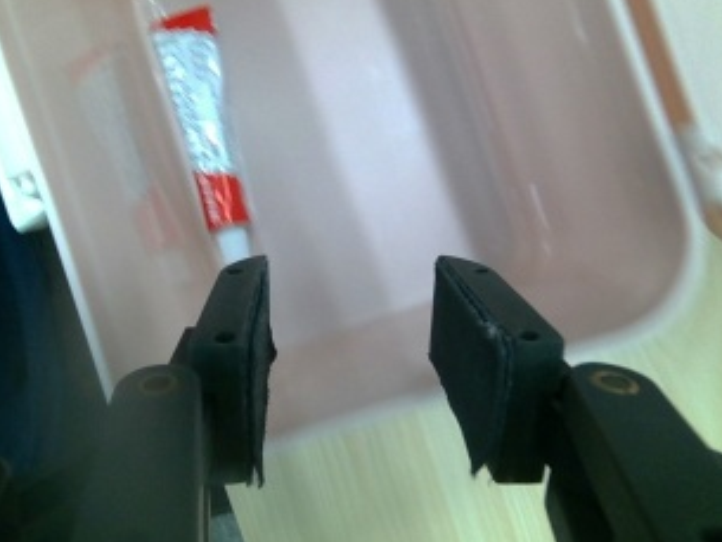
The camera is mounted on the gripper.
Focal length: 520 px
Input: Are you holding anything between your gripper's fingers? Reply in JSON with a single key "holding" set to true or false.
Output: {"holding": false}
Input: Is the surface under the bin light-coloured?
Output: Yes, it's light-coloured.
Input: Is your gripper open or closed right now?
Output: My gripper is open.
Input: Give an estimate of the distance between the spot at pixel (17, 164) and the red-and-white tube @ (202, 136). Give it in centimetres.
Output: approximately 12.4 cm
